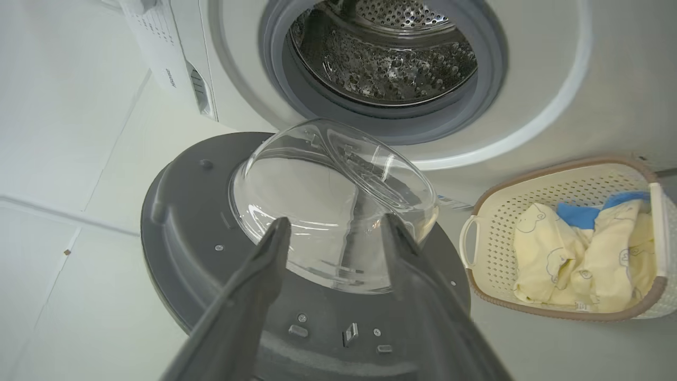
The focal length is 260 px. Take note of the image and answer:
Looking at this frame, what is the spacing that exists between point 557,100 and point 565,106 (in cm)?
1.4

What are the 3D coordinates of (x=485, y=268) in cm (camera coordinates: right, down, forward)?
(28.8, 15.3, 50.3)

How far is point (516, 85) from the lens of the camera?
0.989ft

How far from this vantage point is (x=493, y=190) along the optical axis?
53.0cm

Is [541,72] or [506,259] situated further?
[506,259]

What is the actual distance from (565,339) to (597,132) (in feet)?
1.244

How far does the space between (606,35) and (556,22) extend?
43 mm

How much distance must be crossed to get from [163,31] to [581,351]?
2.778ft

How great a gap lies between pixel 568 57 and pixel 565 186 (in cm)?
26.3

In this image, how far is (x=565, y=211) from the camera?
0.452 metres

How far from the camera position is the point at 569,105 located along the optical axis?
300 millimetres

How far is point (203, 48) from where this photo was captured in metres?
0.382

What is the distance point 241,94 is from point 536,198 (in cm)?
56.4

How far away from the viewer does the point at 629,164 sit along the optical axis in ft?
1.095

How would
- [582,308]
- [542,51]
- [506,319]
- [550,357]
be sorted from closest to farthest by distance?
1. [542,51]
2. [582,308]
3. [550,357]
4. [506,319]

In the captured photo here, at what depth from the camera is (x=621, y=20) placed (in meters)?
0.196

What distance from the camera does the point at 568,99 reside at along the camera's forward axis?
294 mm

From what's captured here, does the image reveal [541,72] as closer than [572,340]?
Yes

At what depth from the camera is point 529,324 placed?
0.520m

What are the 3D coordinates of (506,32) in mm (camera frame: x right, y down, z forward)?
(164, -152, 246)

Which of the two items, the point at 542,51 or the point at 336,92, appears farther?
the point at 336,92

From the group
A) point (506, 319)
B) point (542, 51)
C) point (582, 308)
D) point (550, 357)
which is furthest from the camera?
point (506, 319)

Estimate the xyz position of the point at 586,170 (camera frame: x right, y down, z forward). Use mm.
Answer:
(372, -29, 379)
